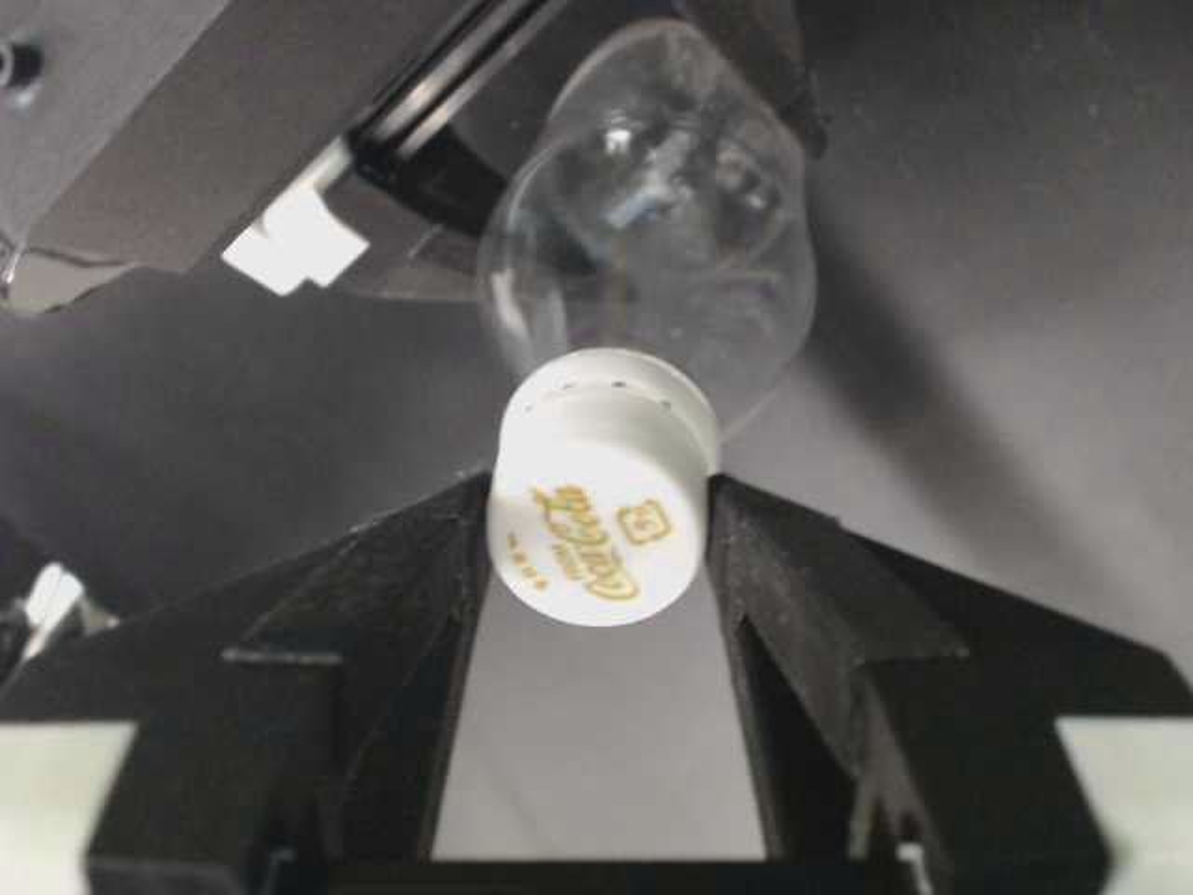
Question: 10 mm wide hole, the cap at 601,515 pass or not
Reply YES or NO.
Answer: NO

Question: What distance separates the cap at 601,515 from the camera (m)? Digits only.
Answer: 0.154

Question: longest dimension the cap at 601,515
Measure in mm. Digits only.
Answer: 38

